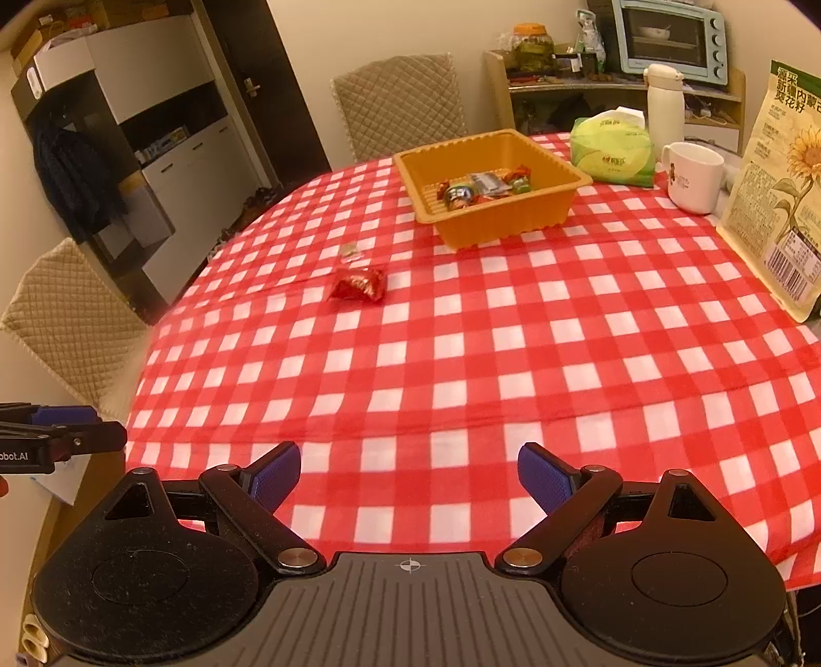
Q: Could you tell me how long the red snack packet near (x=354, y=283) is in the real world? [cm] Tell me briefly.
A: It's about 5.7 centimeters long.
Q: Compare the depth of the white mug and the orange bin; which is closer to the camera? Tell me briefly.
A: The white mug sits closer.
Q: the red snack packet near (x=354, y=283) how wide
[cm] Tell me briefly.
A: Something like 3.6 centimeters.
Q: How far from the camera would you say the red snack packet near (x=354, y=283) is? [cm] Tell me briefly.
A: Somewhere near 41.7 centimeters.
